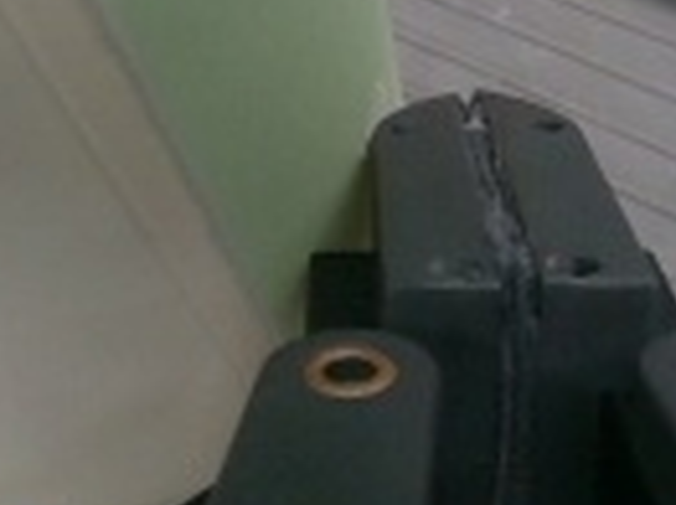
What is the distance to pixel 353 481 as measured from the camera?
0.06 m

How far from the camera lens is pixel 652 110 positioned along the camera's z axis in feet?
0.61

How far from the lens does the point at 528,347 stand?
82 millimetres

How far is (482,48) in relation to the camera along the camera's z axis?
0.20 metres

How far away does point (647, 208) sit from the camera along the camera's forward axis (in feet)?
0.59
